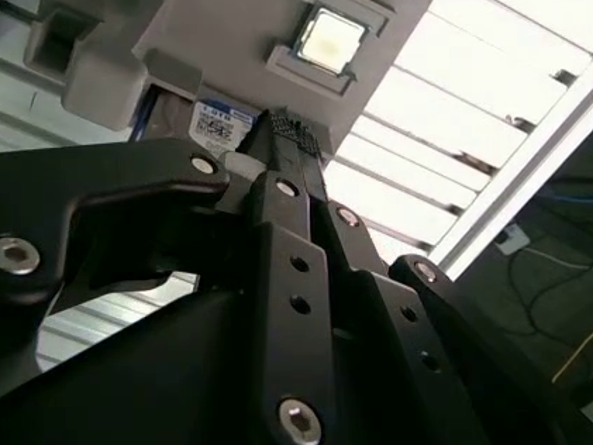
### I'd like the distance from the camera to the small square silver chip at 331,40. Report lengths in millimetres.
Approx. 333 mm.

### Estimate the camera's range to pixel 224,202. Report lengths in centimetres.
Approx. 11.7 cm.

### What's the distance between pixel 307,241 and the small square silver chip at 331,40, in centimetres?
Approx. 24.8 cm.

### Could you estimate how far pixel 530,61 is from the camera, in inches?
Approx. 14.6 in.

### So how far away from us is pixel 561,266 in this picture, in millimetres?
Approx. 1574 mm.

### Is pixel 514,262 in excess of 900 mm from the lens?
Yep.

